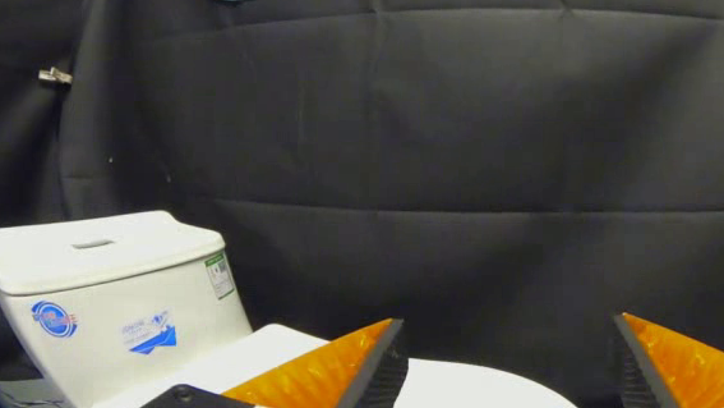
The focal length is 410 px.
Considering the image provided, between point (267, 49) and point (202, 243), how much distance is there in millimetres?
434

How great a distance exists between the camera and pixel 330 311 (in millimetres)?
832

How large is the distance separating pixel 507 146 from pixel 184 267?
53.3 centimetres

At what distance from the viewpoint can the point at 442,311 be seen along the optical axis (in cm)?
74.4

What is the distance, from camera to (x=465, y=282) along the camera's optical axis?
0.71 m

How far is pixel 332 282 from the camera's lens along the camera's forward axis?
0.81m

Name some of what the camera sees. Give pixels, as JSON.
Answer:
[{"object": "white boxy cistern", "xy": [113, 298]}]

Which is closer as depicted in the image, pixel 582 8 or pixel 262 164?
pixel 582 8

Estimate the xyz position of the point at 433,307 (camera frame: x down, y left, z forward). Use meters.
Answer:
(0.224, -0.120, 0.748)

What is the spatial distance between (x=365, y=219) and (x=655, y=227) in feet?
1.66

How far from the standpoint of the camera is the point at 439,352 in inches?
30.50

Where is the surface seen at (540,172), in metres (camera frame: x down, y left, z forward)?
(-0.056, -0.285, 0.615)

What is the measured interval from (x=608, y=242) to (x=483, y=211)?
0.732 ft

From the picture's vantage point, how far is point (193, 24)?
2.594 ft

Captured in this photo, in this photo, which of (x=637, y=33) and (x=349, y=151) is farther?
(x=349, y=151)

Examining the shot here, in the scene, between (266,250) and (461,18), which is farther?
(266,250)

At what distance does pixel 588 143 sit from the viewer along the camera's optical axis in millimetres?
572

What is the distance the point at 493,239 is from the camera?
2.210ft
